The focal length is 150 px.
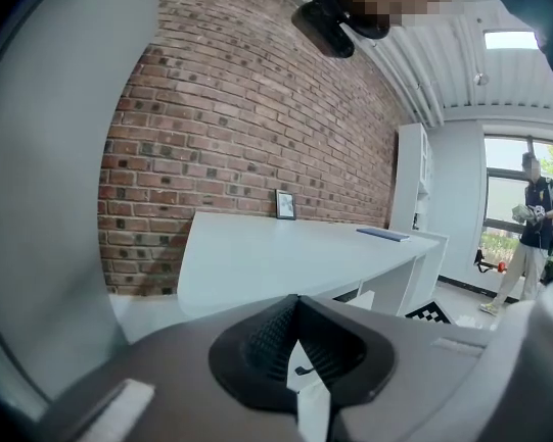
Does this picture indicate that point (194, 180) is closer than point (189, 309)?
No

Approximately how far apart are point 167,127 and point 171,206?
0.31 m

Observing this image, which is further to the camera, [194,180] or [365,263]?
[194,180]

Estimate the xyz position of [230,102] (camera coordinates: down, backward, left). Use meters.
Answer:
(-0.518, -0.577, 0.214)

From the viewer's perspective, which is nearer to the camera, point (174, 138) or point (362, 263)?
point (362, 263)

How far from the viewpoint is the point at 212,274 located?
0.15 meters

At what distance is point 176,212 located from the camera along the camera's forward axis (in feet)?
1.87

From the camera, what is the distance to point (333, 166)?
92.1 centimetres

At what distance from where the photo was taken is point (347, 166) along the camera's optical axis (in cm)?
98.5

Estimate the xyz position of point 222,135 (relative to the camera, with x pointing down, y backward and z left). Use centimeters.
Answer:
(-36.0, -59.6, 23.5)

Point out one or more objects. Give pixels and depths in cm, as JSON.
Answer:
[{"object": "brick wall", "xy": [233, 99], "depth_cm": 57.9}, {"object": "long white desk", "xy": [272, 255], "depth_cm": 23.5}]

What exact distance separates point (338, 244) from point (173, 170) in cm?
63.7

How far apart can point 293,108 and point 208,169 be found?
55.0cm

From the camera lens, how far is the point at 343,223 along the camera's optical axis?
1.06m

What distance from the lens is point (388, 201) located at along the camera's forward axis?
4.603 ft

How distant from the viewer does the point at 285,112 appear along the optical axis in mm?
703

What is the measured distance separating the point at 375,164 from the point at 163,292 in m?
1.71

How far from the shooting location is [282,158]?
0.75 meters
